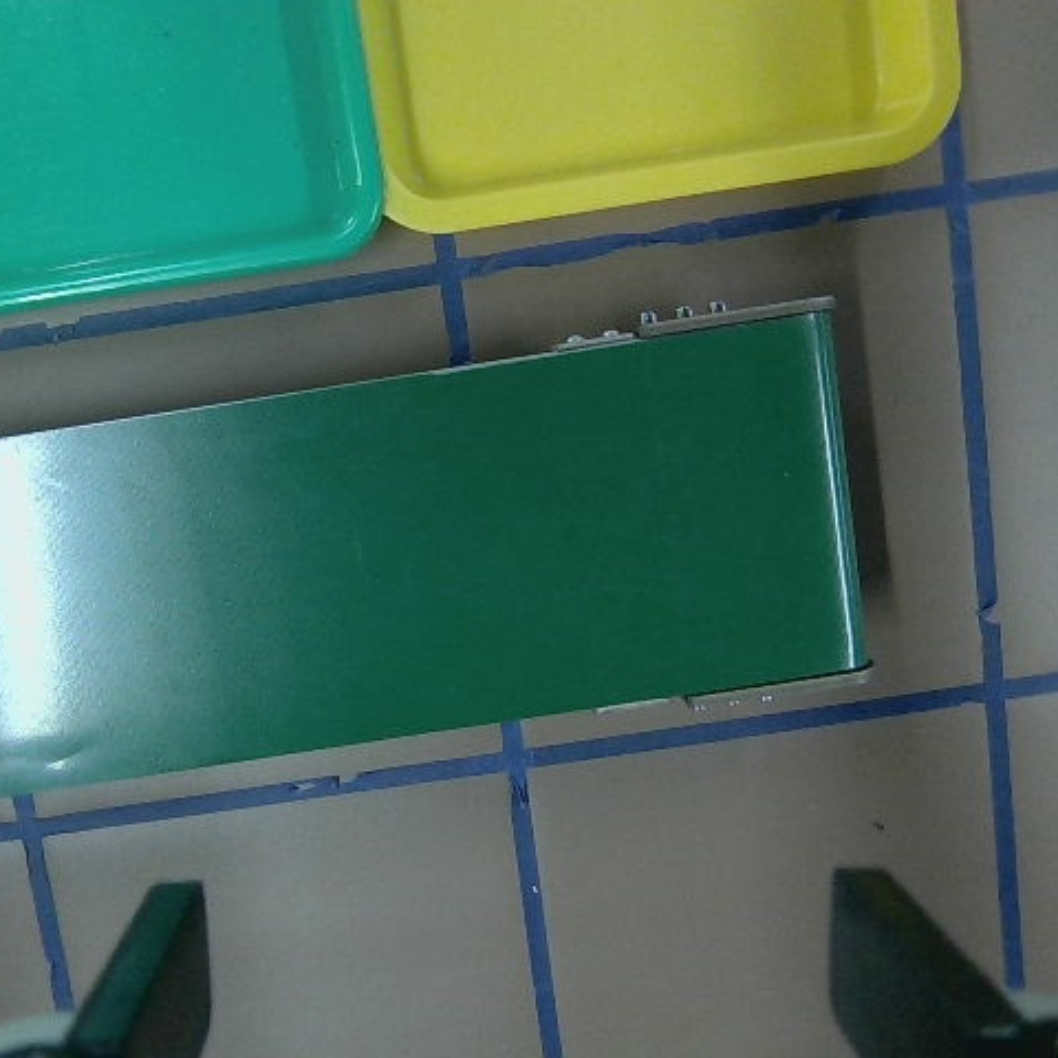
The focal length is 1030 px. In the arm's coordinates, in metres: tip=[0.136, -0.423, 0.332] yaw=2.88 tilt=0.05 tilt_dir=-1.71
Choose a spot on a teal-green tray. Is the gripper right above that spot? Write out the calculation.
Teal-green tray: pixel (7, 153)
Spot straight below the gripper: (472, 629)
Gap right in the image ≈ -0.206 m
Gap up in the image ≈ 0.215 m
Image right, in the arm's axes = (cos(yaw), sin(yaw)) = (cos(2.88), sin(2.88)) = (-0.966, 0.259)
Image up, in the arm's axes = (-sin(yaw), cos(yaw)) = (-0.259, -0.966)
Move = gap right · image right + gap up · image up = -0.206 · (-0.966, 0.259) + 0.215 · (-0.259, -0.966) = (0.143, -0.261) m
New position = tip + move = (0.136, -0.423) + (0.143, -0.261) = (0.279, -0.684) m
Distance to move = √(0.143² + (-0.261)²) = 0.298 m
Lined up (within 0.02 m)? 0.298 ≥ 0.02, so no
